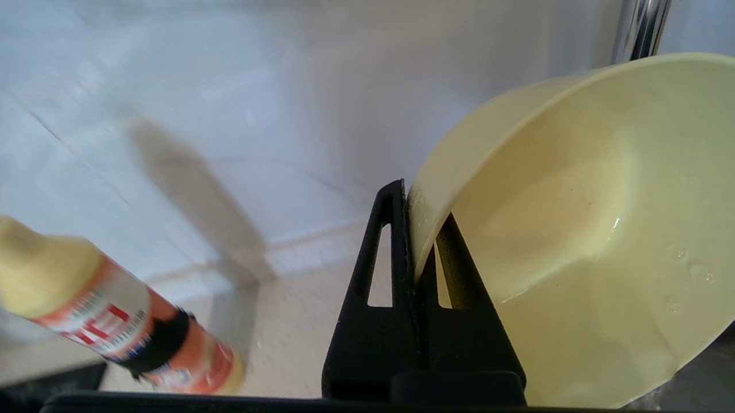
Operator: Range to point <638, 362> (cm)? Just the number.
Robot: 13.7
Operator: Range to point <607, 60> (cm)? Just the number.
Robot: 30.8
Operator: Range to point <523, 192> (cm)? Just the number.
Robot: 15.7
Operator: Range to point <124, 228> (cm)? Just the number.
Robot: 37.9
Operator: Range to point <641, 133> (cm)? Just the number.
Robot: 13.8
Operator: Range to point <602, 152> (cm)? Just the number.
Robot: 14.8
